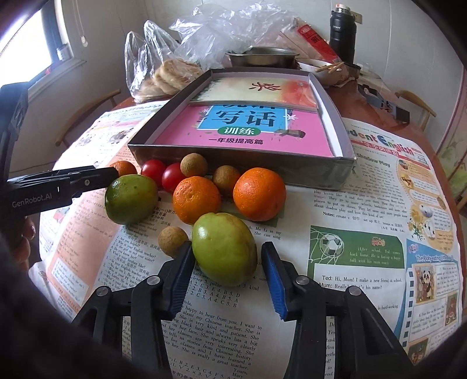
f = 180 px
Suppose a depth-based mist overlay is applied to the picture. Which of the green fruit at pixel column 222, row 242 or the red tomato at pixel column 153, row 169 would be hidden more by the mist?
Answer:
the red tomato
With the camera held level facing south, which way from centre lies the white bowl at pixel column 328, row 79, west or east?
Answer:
west
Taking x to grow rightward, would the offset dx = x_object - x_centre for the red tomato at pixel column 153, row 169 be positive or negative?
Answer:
negative
